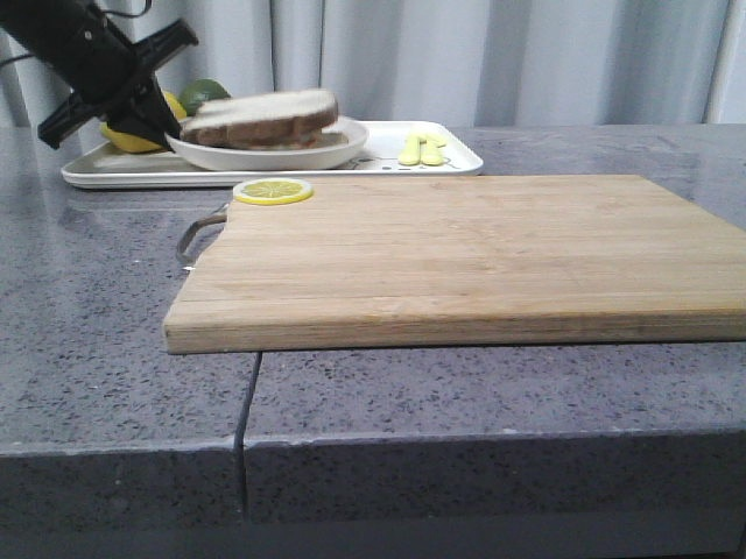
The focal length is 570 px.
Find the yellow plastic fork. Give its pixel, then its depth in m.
(408, 156), 0.563 m
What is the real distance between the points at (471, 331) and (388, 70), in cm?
66.5
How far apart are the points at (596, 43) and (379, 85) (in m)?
0.302
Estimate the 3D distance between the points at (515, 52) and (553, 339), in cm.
69.4
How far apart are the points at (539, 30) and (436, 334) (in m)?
0.717
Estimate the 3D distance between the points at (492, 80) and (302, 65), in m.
0.269
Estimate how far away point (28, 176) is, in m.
0.866
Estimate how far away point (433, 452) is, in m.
0.211
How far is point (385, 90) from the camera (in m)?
0.843
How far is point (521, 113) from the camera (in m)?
0.873
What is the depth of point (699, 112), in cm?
82.0
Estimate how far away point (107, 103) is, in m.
0.483
